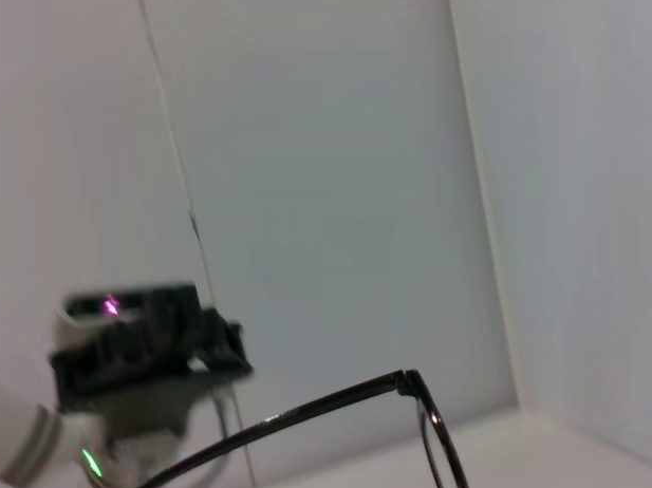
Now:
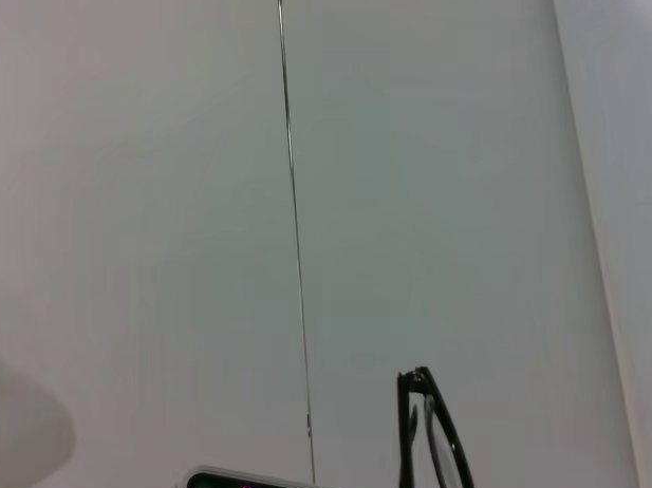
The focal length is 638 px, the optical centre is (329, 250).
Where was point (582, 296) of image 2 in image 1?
[439, 79]
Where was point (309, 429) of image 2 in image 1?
[195, 231]
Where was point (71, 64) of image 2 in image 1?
out of view
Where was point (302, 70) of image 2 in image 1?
out of view
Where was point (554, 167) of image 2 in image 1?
out of view
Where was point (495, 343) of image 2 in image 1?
[361, 134]
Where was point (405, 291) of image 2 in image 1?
[273, 91]
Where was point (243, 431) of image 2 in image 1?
[133, 243]
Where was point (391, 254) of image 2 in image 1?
[255, 53]
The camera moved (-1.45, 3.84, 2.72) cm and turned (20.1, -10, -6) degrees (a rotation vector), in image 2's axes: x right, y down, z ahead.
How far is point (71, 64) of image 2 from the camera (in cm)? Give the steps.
In image 1: out of view, so can't triangulate
Depth by eye: about 76.7 cm
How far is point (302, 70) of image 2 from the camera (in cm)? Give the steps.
In image 1: out of view, so can't triangulate
Depth by eye: about 78.7 cm
